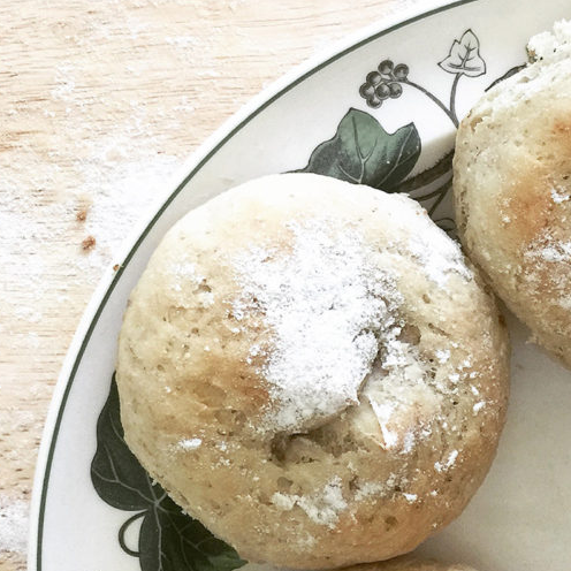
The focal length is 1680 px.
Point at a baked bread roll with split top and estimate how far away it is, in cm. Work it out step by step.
Location: (312, 370)
Endpoints: (177, 225), (450, 518)
Size in pixels = √((450 - 177)² + (518 - 225)²) = 400 px
Physical size ≈ 8.2 cm
Depth = focal length × physical size / size in pixels = 1680 × 8.2 / 400 = 34.4 cm
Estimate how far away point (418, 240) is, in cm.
34.9
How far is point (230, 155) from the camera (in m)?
0.362
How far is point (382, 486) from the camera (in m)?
0.342
